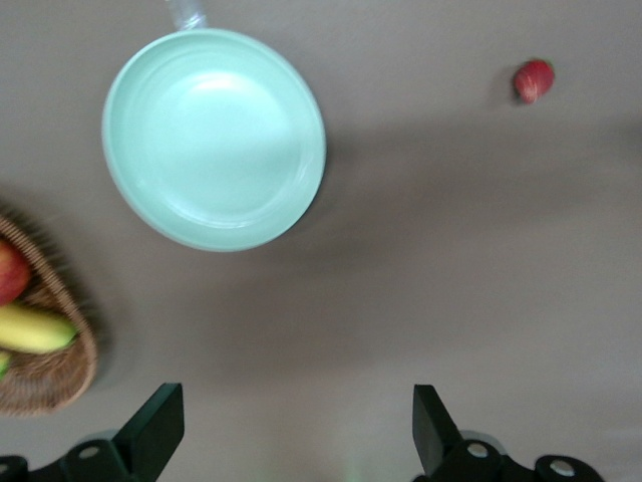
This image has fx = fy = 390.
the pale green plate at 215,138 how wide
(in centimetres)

19.8 centimetres

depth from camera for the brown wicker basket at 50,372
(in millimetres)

468 millimetres

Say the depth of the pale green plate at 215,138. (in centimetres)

36.8 centimetres

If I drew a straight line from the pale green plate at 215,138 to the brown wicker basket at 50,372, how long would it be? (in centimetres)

35.7 centimetres

